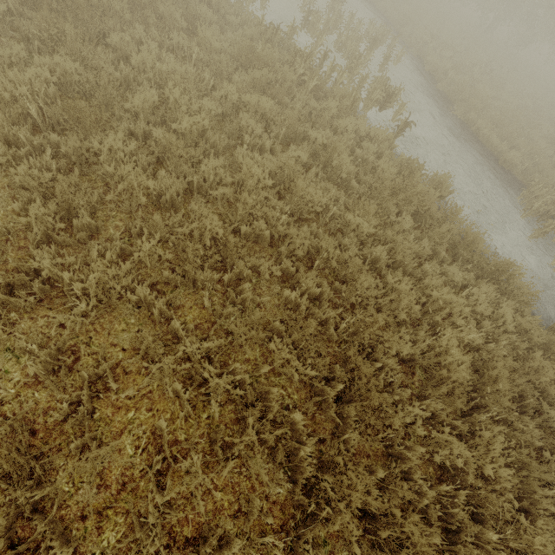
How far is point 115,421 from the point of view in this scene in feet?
8.54

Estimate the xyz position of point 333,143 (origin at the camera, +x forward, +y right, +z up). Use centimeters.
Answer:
(529, 107, 255)

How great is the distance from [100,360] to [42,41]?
5.52 meters

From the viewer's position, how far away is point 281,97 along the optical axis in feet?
19.7

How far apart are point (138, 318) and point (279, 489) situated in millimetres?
2330

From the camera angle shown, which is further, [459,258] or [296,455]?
[459,258]

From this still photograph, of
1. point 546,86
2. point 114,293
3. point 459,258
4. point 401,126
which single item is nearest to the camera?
point 114,293

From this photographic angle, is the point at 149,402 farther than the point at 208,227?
No

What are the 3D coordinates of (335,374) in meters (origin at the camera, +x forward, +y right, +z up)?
(3.40, 0.71, -1.19)

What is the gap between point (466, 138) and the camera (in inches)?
406

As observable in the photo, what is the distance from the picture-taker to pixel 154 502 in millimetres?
2250

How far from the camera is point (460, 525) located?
3.07 meters

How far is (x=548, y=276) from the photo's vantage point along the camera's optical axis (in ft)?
24.0

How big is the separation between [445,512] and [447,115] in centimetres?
1280

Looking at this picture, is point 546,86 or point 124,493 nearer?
point 124,493

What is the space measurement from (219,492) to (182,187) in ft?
11.9

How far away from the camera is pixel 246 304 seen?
354cm

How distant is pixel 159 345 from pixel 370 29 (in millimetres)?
15024

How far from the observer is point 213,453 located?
2.75 metres

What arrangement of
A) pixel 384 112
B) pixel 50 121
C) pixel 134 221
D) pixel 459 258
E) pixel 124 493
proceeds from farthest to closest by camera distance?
pixel 384 112 > pixel 459 258 > pixel 50 121 > pixel 134 221 > pixel 124 493

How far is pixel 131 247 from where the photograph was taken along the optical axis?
3.52 metres

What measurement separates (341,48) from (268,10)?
9.69 feet

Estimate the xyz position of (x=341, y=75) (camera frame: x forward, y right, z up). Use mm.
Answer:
(7395, 1698, 5373)
